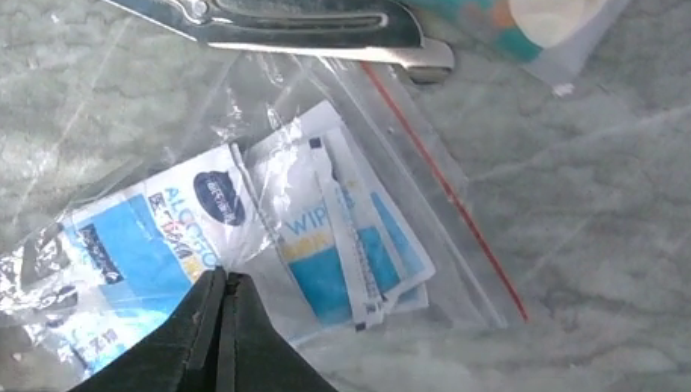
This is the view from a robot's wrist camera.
Q1. Please report the distance between the lens and the surface at (x=474, y=206).
A1. 0.163 m

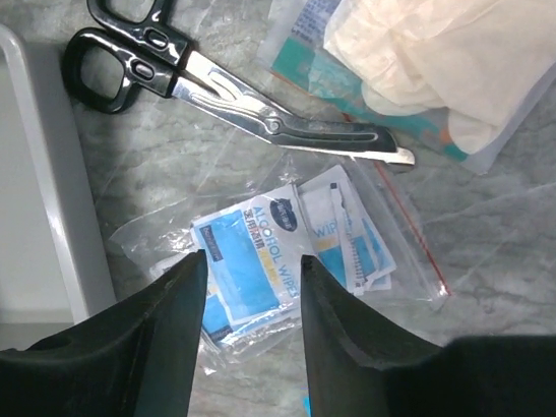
Q2. Please report the distance between the lens and the surface at (x=274, y=207).
A2. 0.183 m

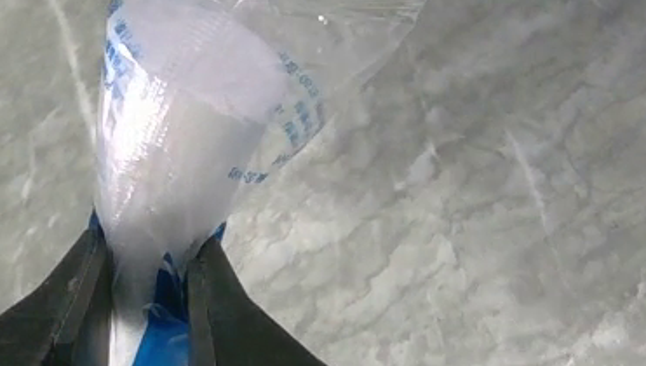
Q3. Please report the distance between the lens and the surface at (x=528, y=354).
A3. 0.230 m

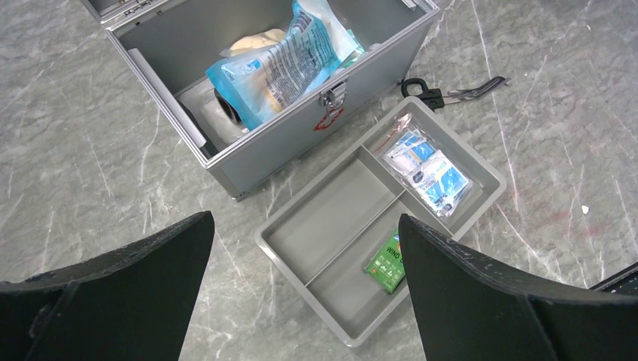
Q4. Please report the distance between the lens and the surface at (x=405, y=292).
A4. 0.306 m

